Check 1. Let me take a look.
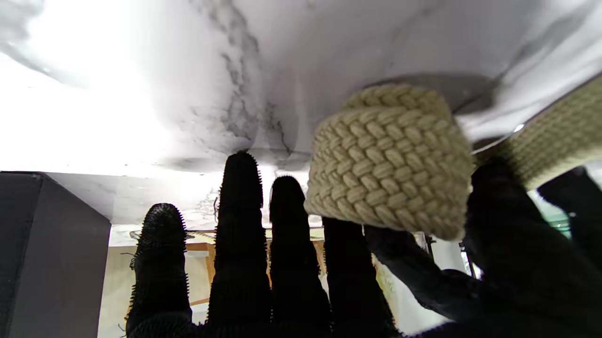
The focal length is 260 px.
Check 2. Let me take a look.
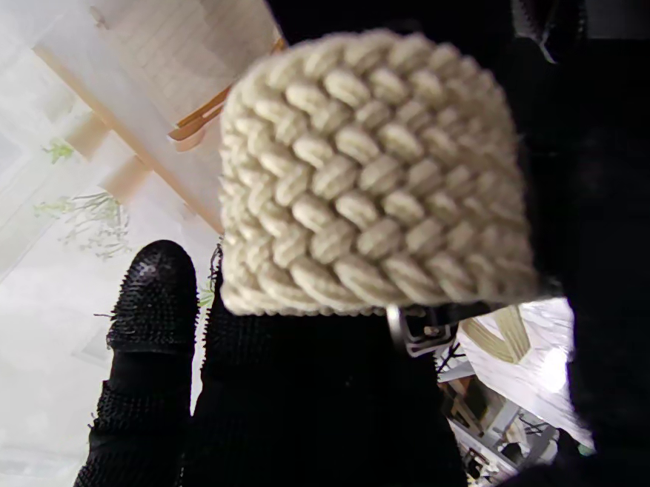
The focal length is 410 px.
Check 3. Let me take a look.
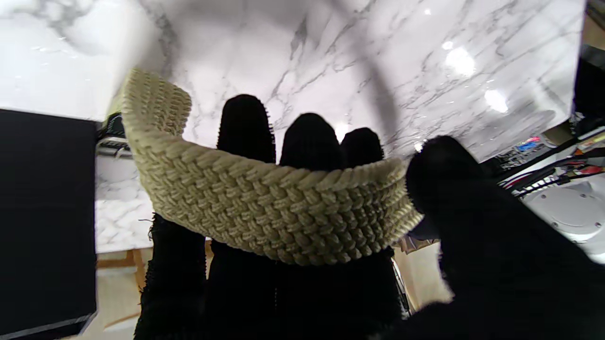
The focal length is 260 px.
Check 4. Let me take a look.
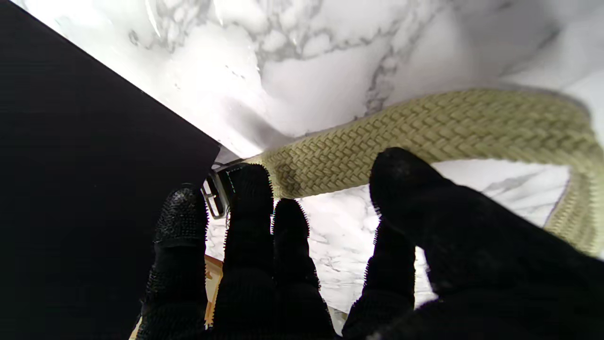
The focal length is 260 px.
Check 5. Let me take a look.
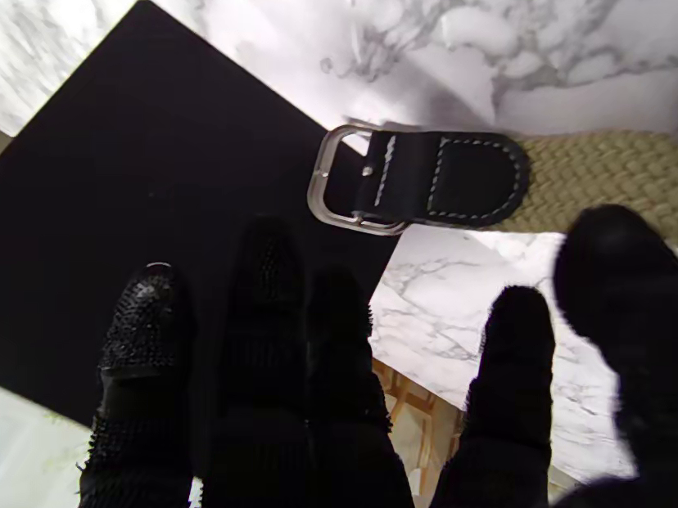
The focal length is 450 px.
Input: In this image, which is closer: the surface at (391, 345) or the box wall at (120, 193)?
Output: box wall at (120, 193)
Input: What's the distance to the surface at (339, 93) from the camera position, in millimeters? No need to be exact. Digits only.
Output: 173
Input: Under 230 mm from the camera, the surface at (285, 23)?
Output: yes
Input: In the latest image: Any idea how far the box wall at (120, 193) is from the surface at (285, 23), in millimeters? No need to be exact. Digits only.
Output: 84
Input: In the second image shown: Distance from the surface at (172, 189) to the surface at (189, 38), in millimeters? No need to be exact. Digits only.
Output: 163
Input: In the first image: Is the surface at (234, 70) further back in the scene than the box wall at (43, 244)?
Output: no
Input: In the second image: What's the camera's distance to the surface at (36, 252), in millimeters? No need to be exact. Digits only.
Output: 371
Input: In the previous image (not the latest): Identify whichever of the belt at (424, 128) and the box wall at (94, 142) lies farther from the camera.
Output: box wall
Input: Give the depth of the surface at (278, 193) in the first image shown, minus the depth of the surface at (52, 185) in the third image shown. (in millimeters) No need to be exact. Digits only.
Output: -55
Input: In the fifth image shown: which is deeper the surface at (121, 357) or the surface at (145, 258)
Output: surface at (145, 258)
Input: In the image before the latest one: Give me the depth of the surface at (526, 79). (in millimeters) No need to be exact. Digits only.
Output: 93
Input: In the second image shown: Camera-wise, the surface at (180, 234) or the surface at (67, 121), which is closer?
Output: surface at (67, 121)
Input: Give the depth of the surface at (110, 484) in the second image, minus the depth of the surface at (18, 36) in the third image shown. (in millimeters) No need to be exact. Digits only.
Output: -49
